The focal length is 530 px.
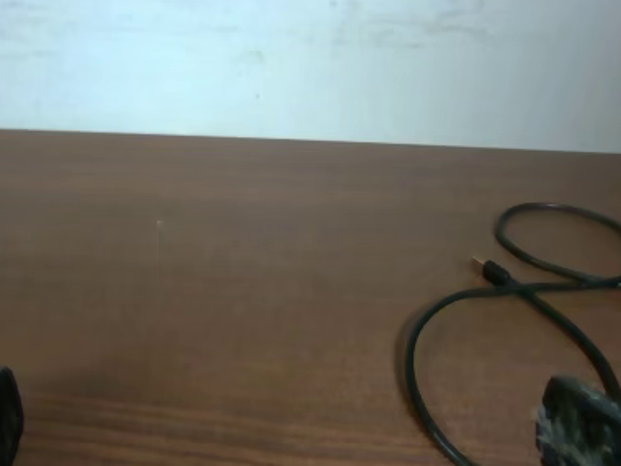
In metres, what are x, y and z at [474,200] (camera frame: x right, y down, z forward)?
(0.156, -0.032, 0.513)

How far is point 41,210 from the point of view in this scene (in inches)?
18.61

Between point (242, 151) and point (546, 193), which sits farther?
point (242, 151)

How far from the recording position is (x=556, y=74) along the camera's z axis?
0.576 m

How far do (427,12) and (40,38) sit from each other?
0.426 meters

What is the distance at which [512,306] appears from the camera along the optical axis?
1.257ft

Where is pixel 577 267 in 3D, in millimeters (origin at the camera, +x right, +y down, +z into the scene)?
(209, 27, 427)

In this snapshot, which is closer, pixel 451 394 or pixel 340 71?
pixel 451 394

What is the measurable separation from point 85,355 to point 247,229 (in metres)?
0.175

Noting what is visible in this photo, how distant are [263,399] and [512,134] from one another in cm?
45.3

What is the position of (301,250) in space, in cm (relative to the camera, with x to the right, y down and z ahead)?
(-0.8, 1.4, 43.3)

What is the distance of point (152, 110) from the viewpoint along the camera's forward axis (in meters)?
0.613

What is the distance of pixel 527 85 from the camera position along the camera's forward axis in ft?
1.915

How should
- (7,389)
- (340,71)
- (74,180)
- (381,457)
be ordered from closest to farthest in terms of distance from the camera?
(7,389) < (381,457) < (74,180) < (340,71)

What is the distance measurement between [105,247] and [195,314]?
0.117 m

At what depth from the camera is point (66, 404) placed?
0.296 metres

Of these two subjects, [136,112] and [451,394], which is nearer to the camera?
[451,394]

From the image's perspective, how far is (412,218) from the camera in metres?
0.482

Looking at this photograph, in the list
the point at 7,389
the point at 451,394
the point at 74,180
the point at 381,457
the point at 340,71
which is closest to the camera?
the point at 7,389

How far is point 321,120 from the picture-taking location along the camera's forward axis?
61.3 cm

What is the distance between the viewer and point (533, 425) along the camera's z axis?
29.9 cm

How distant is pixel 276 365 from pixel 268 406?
3.1 cm

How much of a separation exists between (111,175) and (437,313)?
351mm
